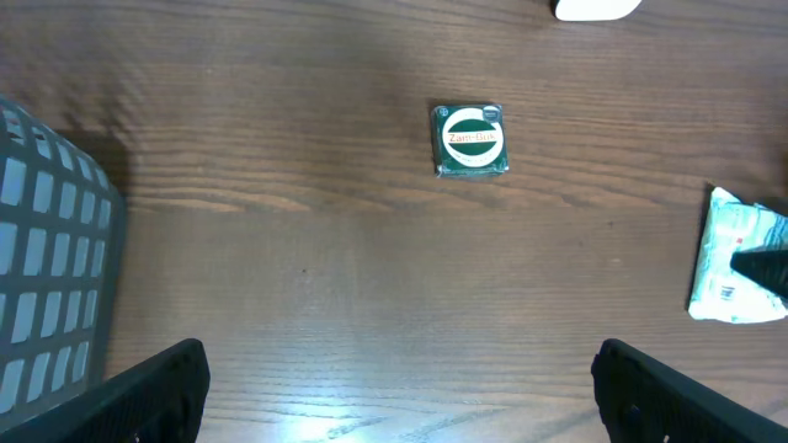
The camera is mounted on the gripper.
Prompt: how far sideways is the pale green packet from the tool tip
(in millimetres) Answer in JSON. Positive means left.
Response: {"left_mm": -334}

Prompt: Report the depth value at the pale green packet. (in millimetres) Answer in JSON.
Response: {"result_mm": 379}

